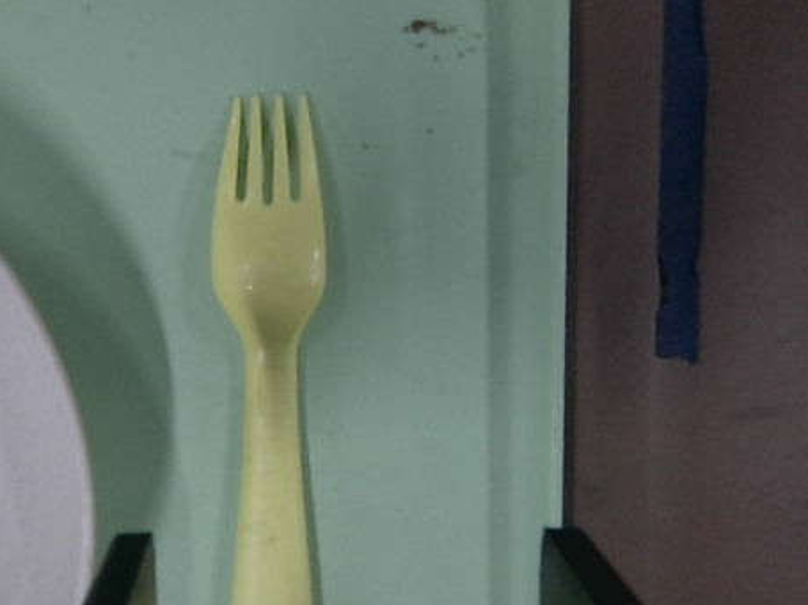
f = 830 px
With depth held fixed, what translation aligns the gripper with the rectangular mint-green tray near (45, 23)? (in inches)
2.6 inches to the left and 4.3 inches up
